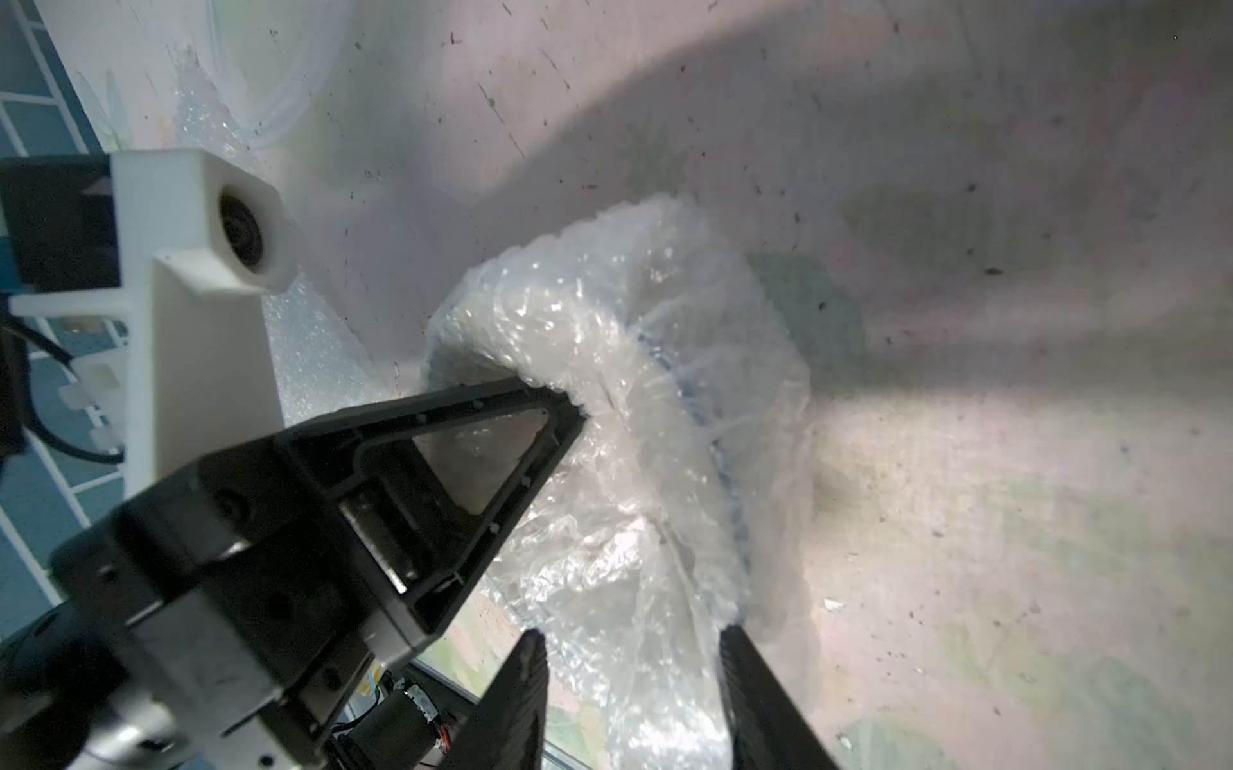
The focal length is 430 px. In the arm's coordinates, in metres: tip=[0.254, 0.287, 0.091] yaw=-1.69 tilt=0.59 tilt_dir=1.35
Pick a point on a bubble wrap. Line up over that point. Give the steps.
Bubble wrap: pixel (597, 549)
Spot straight below the gripper: (743, 469)
Error right in the image ~ -0.030 m
Error up in the image ~ -0.014 m
Image right, in the arm's axes = (cos(yaw), sin(yaw)) = (cos(-1.69), sin(-1.69)) = (-0.119, -0.993)
Image up, in the arm's axes = (-sin(yaw), cos(yaw)) = (0.993, -0.119)
Move = error right * image right + error up * image up = -0.030 * (-0.119, -0.993) + (-0.014) * (0.993, -0.119) = (-0.010, 0.031) m
New position = tip + move = (0.254, 0.287) + (-0.010, 0.031) = (0.244, 0.318) m
Length of the move = sqrt((-0.010)**2 + 0.031**2) = 0.033 m
Already lined up (within 0.02 m)? 0.033 >= 0.02, so no
